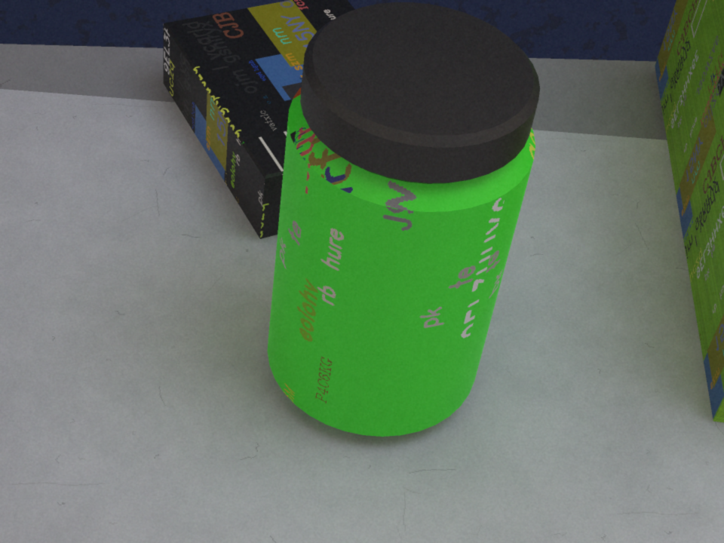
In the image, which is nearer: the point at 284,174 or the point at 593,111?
the point at 284,174

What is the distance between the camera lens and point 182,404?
38.0cm

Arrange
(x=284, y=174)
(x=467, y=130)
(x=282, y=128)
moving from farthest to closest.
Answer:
(x=282, y=128), (x=284, y=174), (x=467, y=130)

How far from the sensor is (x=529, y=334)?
1.367 feet

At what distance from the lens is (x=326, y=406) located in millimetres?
368

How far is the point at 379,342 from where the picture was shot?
13.54 inches

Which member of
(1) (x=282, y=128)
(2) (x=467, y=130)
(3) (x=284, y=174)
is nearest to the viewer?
(2) (x=467, y=130)

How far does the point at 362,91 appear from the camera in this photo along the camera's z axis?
12.16 inches

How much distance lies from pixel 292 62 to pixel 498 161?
6.51 inches

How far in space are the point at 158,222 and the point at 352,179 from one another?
0.14m

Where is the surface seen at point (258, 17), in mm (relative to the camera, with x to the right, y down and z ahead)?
(-38, -94, 477)

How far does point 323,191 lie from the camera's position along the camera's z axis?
31.8 centimetres

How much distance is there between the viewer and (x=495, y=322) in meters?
0.42

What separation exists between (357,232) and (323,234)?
11 mm

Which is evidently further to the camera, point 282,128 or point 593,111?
point 593,111

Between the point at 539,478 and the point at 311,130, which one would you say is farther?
the point at 539,478

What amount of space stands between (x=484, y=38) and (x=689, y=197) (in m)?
0.15

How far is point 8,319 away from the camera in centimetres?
39.6

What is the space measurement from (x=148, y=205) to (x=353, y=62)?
0.14 metres

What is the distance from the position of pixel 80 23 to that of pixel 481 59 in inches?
20.04

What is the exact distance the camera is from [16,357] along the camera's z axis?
386 mm

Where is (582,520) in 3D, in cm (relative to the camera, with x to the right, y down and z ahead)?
(6.3, 7.1, 36.7)

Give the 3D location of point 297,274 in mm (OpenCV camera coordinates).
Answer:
(-17, 1, 345)
